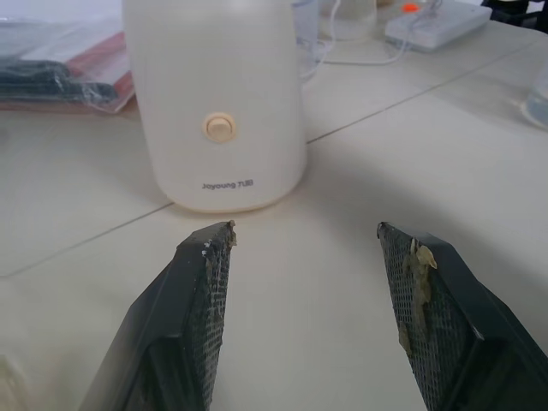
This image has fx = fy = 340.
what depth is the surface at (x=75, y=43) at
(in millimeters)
430 mm
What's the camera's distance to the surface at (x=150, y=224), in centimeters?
28.4 cm
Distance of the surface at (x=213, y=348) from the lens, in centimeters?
7.7 cm
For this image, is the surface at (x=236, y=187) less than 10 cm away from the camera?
no
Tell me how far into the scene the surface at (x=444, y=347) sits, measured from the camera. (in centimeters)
6.5 cm
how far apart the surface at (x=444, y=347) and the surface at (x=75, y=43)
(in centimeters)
52.2 cm
